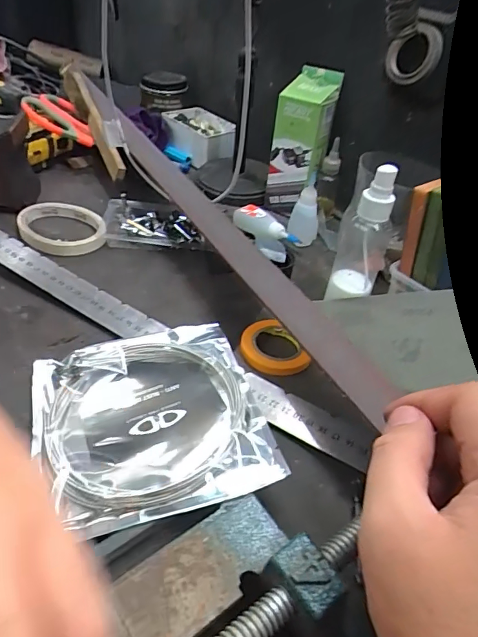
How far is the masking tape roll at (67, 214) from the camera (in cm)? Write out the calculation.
Opposite edges: (16, 225), (106, 231)
Physical size ≈ 9.7 cm
Apparent size = √((106 − 16)² + (231 − 225)²) = 90 px
Focal length ≈ 450 px
Distance = focal length × physical size ÷ apparent size = 450 × 9.7 ÷ 90 = 48.5 cm
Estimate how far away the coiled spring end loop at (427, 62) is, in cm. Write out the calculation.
Opposite edges: (418, 21), (418, 81)
Physical size ≈ 5.6 cm
Apparent size = 81 − 21 = 60 px
Distance = focal length × physical size ÷ apparent size = 450 × 5.6 ÷ 60 = 42.0 cm
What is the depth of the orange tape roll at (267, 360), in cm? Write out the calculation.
Opposite edges: (249, 325), (294, 374)
Physical size ≈ 5.7 cm
Apparent size = √((294 − 249)² + (374 − 325)²) = 67 px
Distance = focal length × physical size ÷ apparent size = 450 × 5.7 ÷ 67 = 38.3 cm
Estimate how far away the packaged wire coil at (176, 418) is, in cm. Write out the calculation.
Opposite edges: (32, 455), (253, 393)
Physical size ≈ 15.6 cm
Apparent size = √((253 − 32)² + (455 − 393)²) = 230 px
Distance = focal length × physical size ÷ apparent size = 450 × 15.6 ÷ 230 = 30.5 cm
